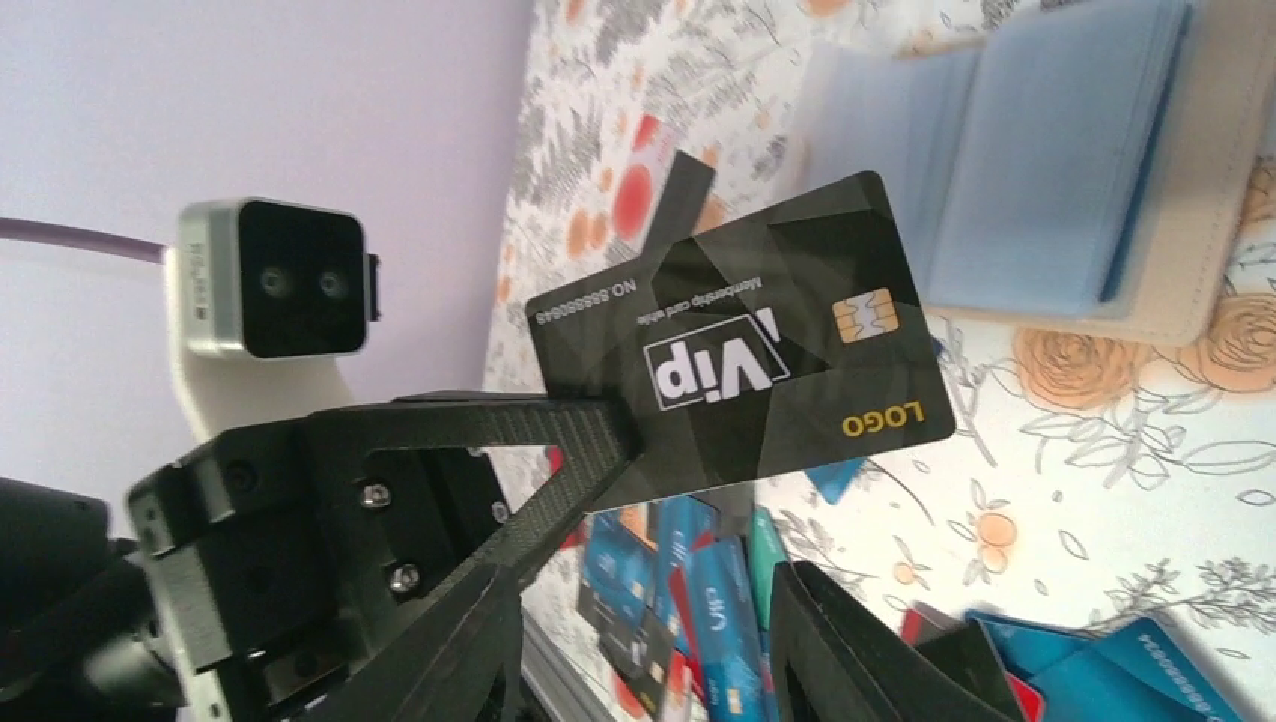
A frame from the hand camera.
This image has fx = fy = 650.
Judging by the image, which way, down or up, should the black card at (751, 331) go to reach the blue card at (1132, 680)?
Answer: down
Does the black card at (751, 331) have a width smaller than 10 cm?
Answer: Yes.
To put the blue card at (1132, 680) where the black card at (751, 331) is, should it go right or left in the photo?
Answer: left
